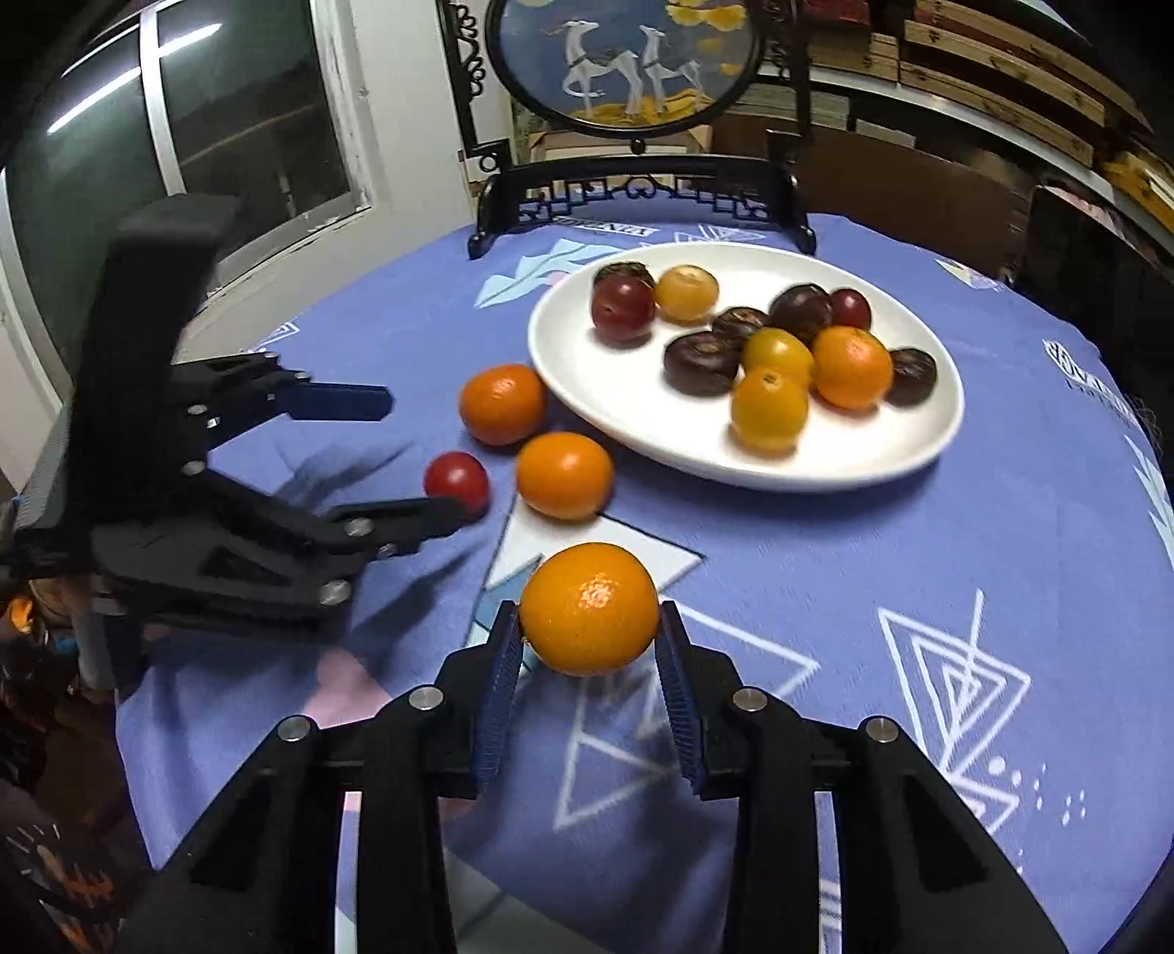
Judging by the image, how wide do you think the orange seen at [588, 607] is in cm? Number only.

3.5

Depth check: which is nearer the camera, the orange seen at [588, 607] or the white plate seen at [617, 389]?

orange

